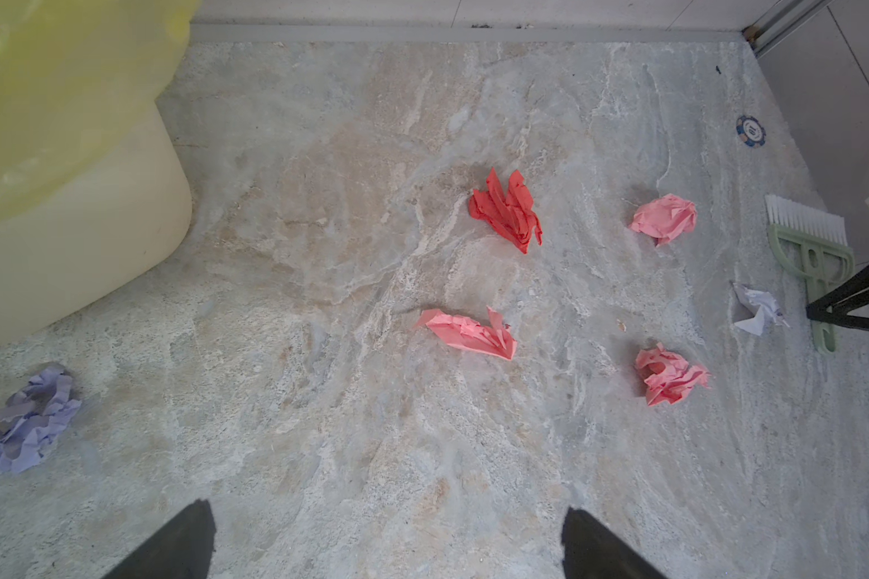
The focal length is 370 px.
Of the red scrap at <505, 218> and the purple scrap at <14, 426>, is the red scrap at <505, 218> the one that isn't nearer the camera?
A. no
B. yes
Answer: B.
With only the camera's flash lighting them and equally reflective surfaces, which should I tell someone will look dimmer, the purple scrap at <14, 426> or the red scrap at <505, 218>?
A. the purple scrap
B. the red scrap
Answer: B.
A box must be placed so both the purple scrap at <14, 426> and the red scrap at <505, 218> are to its right in the image. Which one should it sit just beside, the red scrap at <505, 218> or the purple scrap at <14, 426>?
A. the red scrap
B. the purple scrap
Answer: B.
If a crop box centered on the red scrap at <505, 218> were slid until it was centered on the purple scrap at <14, 426>, would it slide right or left?
A. right
B. left
Answer: B.
